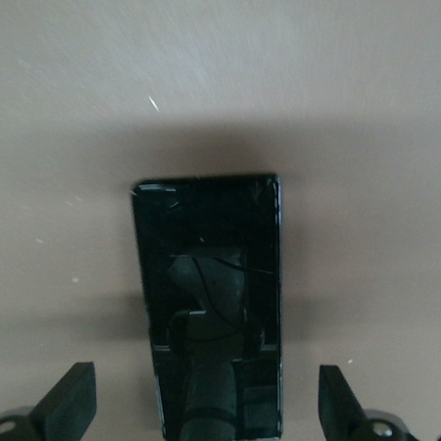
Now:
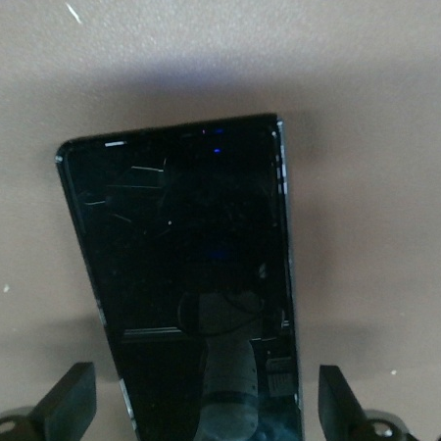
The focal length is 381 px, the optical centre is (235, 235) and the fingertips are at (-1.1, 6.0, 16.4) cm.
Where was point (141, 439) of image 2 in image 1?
[161, 400]
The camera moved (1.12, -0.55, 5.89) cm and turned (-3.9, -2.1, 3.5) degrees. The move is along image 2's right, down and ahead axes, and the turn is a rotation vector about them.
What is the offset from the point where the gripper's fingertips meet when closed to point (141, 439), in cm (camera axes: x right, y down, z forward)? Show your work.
Match in image 1: (161, 400)
Lens distortion: small
Corrected for the turn = (161, 400) rotated by (3.9, 2.1, -3.5) degrees = (186, 373)
Parallax in y = 373 - 439 = -66 px
Pixels from centre = 373 - 235 = 138 px
Depth = (focal length * move down - pixels from centre * move ahead) / parallax = (381 * (-0.55) - 138 * 5.89) / (-66) = (-209.55 - 812.82) / (-66) = -1022.37 / (-66) = 15.5 cm
Right of the camera = (x - centre x) * depth / focal length = (141 - 235) * 15.5 / 381 = -3.8 cm
Down from the camera = (y - centre y) * depth / focal length = (439 - 235) * 15.5 / 381 = 8.3 cm
From the fingertips = (right, down, depth) - fingertips = (-3.8, 8.3, 15.5) - (-1.1, 6.0, 16.4) = (-2.7, 2.3, -0.9) cm
Between the fingers? no
